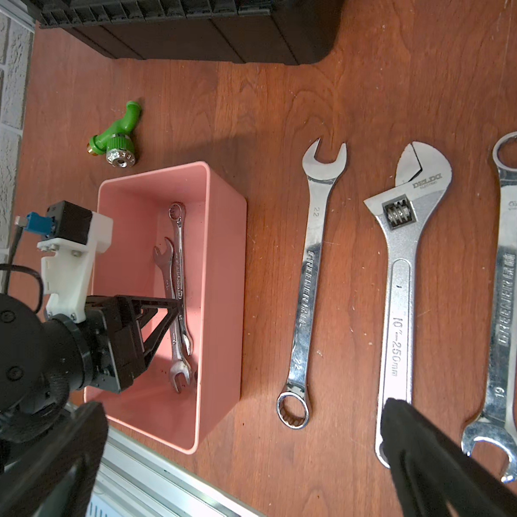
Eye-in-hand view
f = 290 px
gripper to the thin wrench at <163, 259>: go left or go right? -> Left, that's it.
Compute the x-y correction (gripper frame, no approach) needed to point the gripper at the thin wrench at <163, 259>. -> It's 11.5 cm left and 8.3 cm down.
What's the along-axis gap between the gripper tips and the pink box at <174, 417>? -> 12.6 cm forward.
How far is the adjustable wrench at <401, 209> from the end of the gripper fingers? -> Around 20.6 cm, I'd say.
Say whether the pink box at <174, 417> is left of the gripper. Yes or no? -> yes
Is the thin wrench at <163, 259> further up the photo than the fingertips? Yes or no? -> Yes.
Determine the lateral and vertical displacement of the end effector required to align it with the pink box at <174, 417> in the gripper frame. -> Move 7.6 cm left and 17.3 cm down.
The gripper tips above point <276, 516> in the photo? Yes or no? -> Yes.
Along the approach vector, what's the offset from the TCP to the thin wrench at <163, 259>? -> 27.0 cm from the fingertips.
